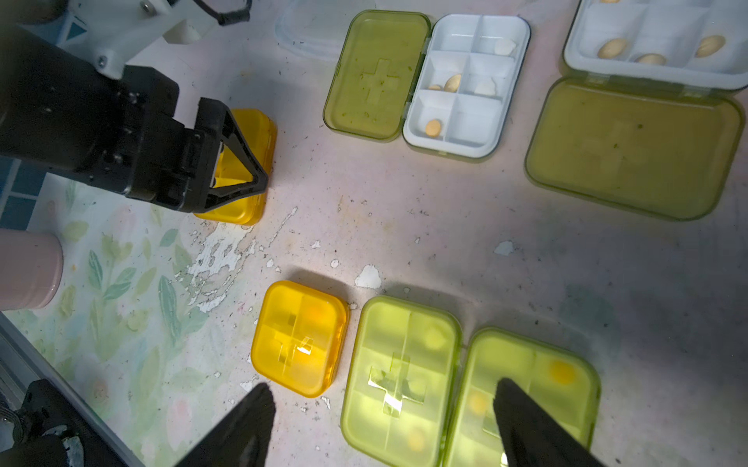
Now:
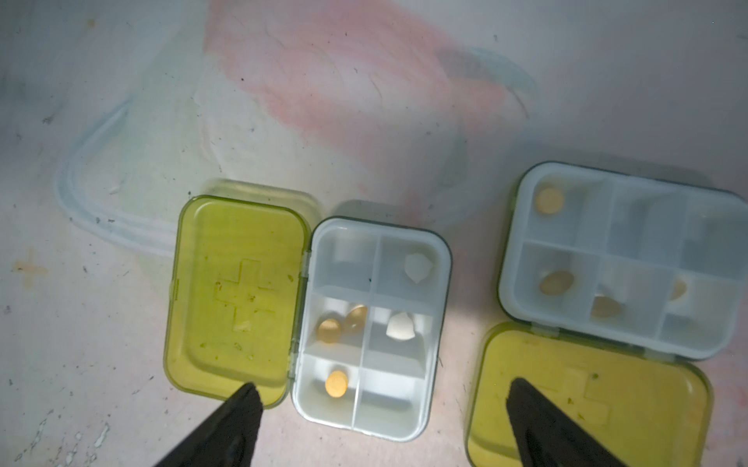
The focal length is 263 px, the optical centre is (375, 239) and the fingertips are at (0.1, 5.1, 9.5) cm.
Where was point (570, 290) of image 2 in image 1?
[622, 54]
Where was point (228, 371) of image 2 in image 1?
[357, 130]
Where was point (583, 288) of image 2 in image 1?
[633, 47]
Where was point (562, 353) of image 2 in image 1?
[612, 109]
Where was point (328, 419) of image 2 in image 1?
[426, 142]
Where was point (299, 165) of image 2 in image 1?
out of view
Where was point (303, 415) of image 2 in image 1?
[409, 141]
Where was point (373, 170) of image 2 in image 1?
out of view
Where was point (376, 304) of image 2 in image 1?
[469, 68]
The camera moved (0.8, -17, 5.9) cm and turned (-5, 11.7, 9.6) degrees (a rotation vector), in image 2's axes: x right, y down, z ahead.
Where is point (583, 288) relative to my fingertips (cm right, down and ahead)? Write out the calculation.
In image 1: (633, 47)
Lens distortion: small
Without the rotation = (633, 47) rotated by (5, -11.7, -9.6) degrees = (525, 8)
Shift in y = 8 - 288 = -280 px
Pixels from centre = 8 - 239 = -231 px
Depth = (focal length · move down - pixels from centre · move ahead) / shift = (263 · (-17) - (-231) · 5.9) / (-280) = (-4471 - (-1362.9)) / (-280) = -3108.1 / (-280) = 11.1 cm
Right of the camera ≈ 8.8 cm
Down from the camera ≈ 1.9 cm
From the fingertips = (right, down, depth) - fingertips = (8.8, 1.9, 11.1) - (0.1, 5.1, 9.5) = (8.7, -3.2, 1.6) cm
Would the fingertips close on that exact spot? no
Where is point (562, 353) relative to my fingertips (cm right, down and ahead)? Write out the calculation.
In image 1: (612, 109)
Lens distortion: small
Without the rotation = (612, 109) rotated by (5, -11.7, -9.6) degrees = (515, 69)
Shift in y = 69 - 353 = -284 px
Pixels from centre = 69 - 239 = -170 px
Depth = (focal length · move down - pixels from centre · move ahead) / shift = (263 · (-17) - (-170) · 5.9) / (-284) = (-4471 - (-1003)) / (-284) = -3468 / (-284) = 12.2 cm
Right of the camera ≈ 8.7 cm
Down from the camera ≈ 4.9 cm
From the fingertips = (right, down, depth) - fingertips = (8.7, 4.9, 12.2) - (0.1, 5.1, 9.5) = (8.6, -0.2, 2.7) cm
Would the fingertips close on that exact spot? no
